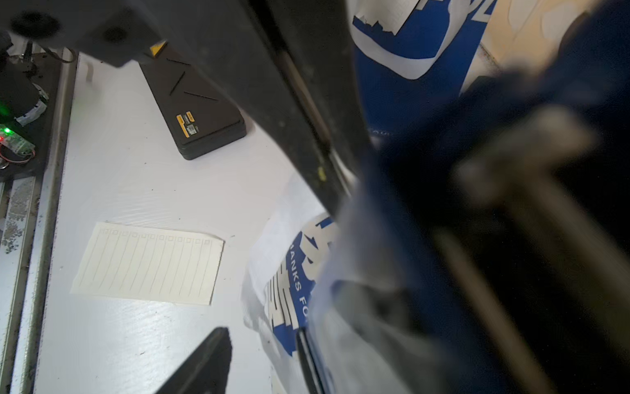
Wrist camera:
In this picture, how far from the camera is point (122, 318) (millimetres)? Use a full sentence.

The range from the camera to point (122, 318) is 285mm.

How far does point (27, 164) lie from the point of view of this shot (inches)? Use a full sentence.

Relative to the camera, point (27, 164) sits at a depth of 13.3in.

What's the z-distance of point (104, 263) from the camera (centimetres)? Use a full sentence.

Seen from the camera, point (104, 263) lies at a depth of 30.5cm.

